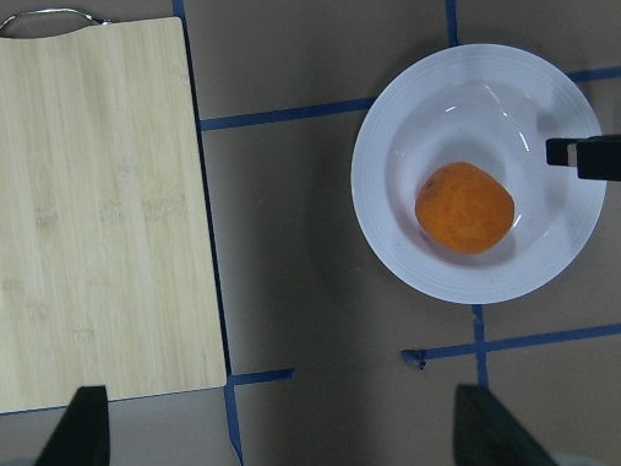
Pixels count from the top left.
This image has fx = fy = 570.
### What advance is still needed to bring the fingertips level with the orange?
roughly 0.306 metres

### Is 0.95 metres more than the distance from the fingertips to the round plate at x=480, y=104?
yes

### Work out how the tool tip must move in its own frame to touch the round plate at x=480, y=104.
right by 0.208 metres, up by 0.101 metres and forward by 0.355 metres

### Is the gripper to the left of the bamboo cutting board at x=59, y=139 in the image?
no

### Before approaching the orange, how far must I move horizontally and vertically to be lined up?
right by 0.178 metres and up by 0.014 metres

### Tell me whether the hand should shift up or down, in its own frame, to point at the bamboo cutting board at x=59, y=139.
up

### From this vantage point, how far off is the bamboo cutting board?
roughly 0.501 metres

